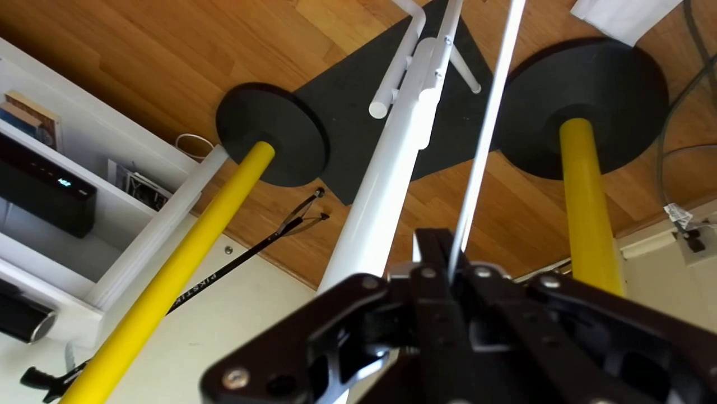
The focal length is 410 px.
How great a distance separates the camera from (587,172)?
78.2 centimetres

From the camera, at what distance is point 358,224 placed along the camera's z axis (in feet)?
0.976

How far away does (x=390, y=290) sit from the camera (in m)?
0.123

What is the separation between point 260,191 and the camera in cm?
147.7

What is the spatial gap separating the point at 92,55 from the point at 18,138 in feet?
1.148

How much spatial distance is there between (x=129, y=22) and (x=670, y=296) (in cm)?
157.6

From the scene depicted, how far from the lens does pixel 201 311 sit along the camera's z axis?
1450 mm

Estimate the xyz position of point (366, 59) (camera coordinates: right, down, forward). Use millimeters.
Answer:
(13, -360, 1014)

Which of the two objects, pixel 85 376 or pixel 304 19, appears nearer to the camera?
pixel 85 376

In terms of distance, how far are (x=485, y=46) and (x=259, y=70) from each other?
1.988 ft

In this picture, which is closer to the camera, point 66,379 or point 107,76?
point 66,379

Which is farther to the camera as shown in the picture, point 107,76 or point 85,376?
point 107,76

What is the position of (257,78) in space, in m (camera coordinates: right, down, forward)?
(-0.295, -0.359, 1.164)

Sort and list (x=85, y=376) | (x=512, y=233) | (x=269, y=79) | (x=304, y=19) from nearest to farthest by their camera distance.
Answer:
1. (x=85, y=376)
2. (x=304, y=19)
3. (x=269, y=79)
4. (x=512, y=233)

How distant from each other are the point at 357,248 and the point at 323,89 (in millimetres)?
903

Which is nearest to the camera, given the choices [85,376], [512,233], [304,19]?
[85,376]

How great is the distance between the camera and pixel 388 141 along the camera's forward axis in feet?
1.201

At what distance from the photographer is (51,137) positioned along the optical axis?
128.9 cm

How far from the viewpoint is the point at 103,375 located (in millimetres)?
702

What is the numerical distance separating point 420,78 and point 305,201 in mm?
1021

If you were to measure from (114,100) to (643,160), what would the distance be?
157.8cm

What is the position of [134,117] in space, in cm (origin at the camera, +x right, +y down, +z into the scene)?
(-78.2, -30.2, 141.9)

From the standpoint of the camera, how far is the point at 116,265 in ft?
3.335
